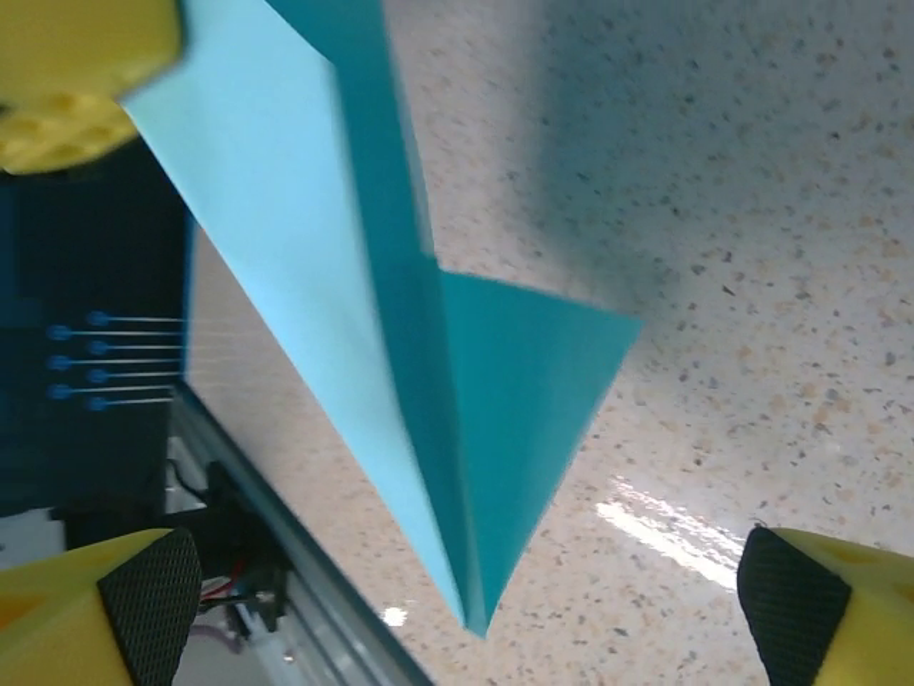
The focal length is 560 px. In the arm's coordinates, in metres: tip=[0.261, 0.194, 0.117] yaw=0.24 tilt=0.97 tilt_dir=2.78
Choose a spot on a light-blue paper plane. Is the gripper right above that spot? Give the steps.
Light-blue paper plane: pixel (316, 239)
Spot straight below the gripper: (757, 469)
Error right in the image ≈ -0.029 m
Error up in the image ≈ 0.057 m
Image right, in the arm's axes = (cos(yaw), sin(yaw)) = (cos(0.24), sin(0.24)) = (0.971, 0.238)
Image up, in the arm's axes = (-sin(yaw), cos(yaw)) = (-0.238, 0.971)
Move = error right × image right + error up × image up = -0.029 × (0.971, 0.238) + 0.057 × (-0.238, 0.971) = (-0.042, 0.048) m
Target = tip + move = (0.261, 0.194) + (-0.042, 0.048) = (0.219, 0.242) m
Length of the move = √((-0.042)² + 0.048²) = 0.064 m
Lined up (within 0.02 m)? 0.064 ≥ 0.02, so no
